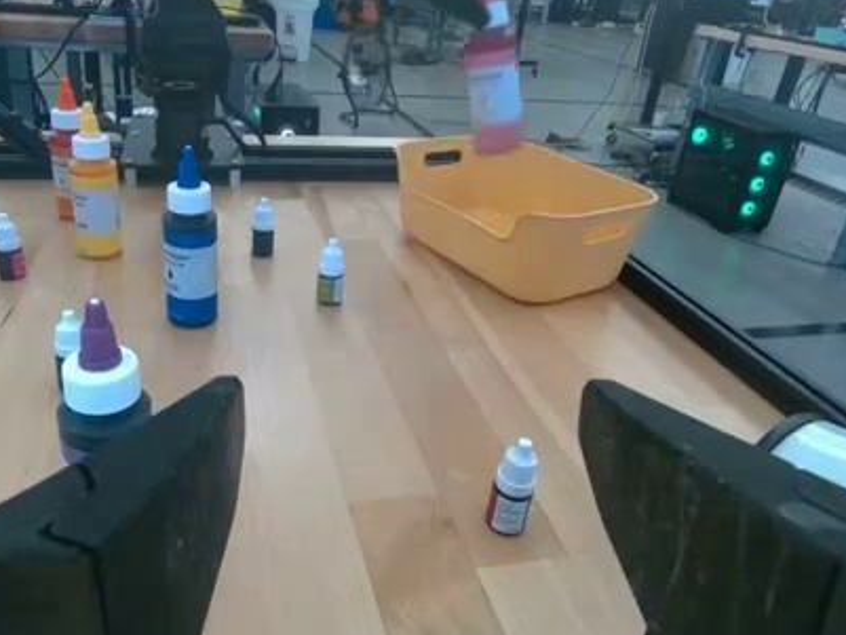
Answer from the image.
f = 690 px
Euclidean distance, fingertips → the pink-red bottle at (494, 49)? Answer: Looks like 38.8 centimetres.
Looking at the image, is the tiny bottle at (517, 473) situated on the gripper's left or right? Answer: For the tiny bottle at (517, 473), it's right.
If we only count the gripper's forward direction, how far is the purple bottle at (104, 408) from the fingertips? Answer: 11.7 centimetres.
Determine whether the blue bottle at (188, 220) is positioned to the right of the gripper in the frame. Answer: no
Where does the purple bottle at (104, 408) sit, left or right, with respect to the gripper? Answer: Left, as far as I can tell.
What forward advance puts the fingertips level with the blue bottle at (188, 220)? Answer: Approx. 31.5 centimetres.
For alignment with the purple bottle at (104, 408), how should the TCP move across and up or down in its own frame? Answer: Shift 9.6 centimetres left and 6.5 centimetres down.
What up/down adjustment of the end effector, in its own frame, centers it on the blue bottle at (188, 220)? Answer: Move 4.5 centimetres down.
